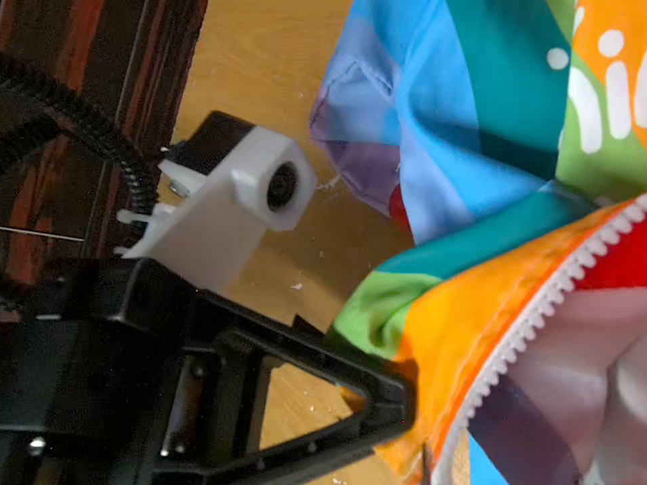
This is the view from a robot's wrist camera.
Need depth of the white zipper at (534, 308) from the camera. A rough figure will do. Say it as you would aloud. Ten centimetres.
Estimate the distance that separates the spot at (452, 278) and the white zipper at (534, 308). A rough figure will do. Say it as you would aloud. Three centimetres.
What distance separates the spot at (114, 412) from the camera? A rough figure will do. Say it as you would aloud. Fifteen centimetres.
Depth reading at the spot at (55, 303)? A rough figure will do. Say it as you would aloud. Fifteen centimetres.
What's the z-distance of the spot at (297, 68) from the camera? A rough figure will do. Say it as you would aloud. Thirty-seven centimetres.
Say how far the spot at (55, 303) is from the spot at (297, 68). A rough figure will do. Say it as you would aloud. Twenty-seven centimetres.
Which one is farther, camera-wise: the spot at (70, 4) or the spot at (452, 278)? The spot at (70, 4).
From where this photo was taken, how far away is the spot at (369, 35)? A rough figure will do. Say it as you would aloud. Twenty centimetres.
